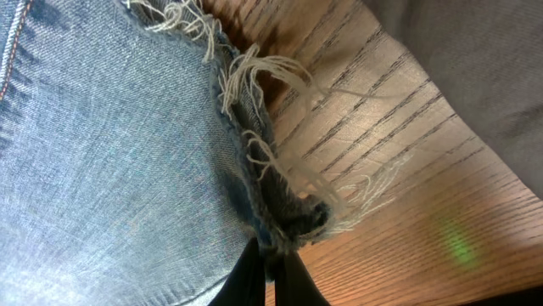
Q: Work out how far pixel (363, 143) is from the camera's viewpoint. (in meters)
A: 0.109 m
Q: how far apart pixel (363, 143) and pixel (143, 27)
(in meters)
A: 0.091 m
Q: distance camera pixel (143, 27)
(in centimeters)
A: 9.4 cm
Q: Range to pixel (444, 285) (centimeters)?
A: 17.0 cm
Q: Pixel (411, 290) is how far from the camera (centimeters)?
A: 17.9 cm
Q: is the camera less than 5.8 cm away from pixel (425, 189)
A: no
